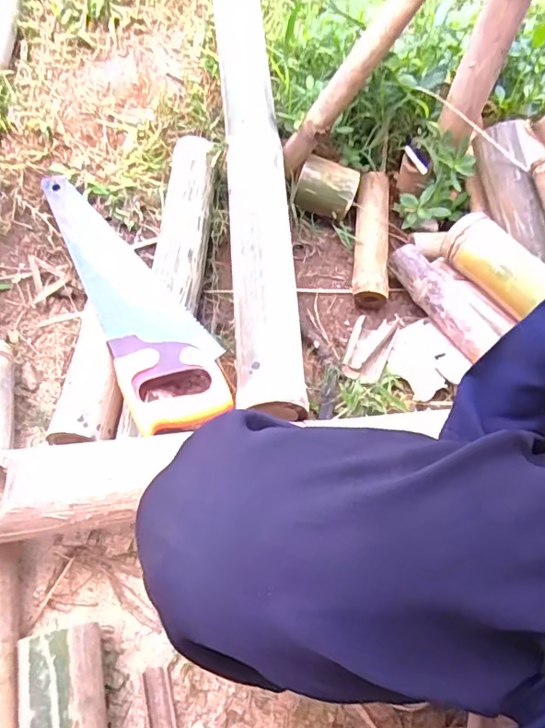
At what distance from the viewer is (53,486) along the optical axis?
0.501m

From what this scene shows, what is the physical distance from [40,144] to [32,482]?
0.601 m

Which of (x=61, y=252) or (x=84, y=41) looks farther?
(x=84, y=41)

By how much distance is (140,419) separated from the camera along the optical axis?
585 mm

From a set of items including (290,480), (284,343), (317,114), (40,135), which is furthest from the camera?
(40,135)

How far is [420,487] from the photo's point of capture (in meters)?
0.267

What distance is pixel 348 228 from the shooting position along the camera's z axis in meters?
0.843

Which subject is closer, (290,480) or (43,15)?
(290,480)

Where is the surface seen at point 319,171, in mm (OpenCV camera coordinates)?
(73, -295, 788)

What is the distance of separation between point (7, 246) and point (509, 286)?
72.4 cm

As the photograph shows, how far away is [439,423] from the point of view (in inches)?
25.47

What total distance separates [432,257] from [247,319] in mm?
336

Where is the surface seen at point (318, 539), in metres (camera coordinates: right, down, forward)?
(0.022, 0.084, 0.247)

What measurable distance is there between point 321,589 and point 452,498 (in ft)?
0.280

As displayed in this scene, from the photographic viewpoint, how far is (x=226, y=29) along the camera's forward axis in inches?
34.05

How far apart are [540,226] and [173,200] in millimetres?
534

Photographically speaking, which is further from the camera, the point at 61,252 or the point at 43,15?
the point at 43,15

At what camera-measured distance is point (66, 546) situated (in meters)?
0.609

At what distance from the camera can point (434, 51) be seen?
2.484 ft

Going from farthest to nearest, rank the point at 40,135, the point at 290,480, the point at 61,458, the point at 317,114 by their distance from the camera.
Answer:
the point at 40,135
the point at 317,114
the point at 61,458
the point at 290,480

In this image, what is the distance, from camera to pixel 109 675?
0.540m

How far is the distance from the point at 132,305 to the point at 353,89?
411mm

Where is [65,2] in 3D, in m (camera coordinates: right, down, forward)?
(-0.376, -0.658, 0.934)
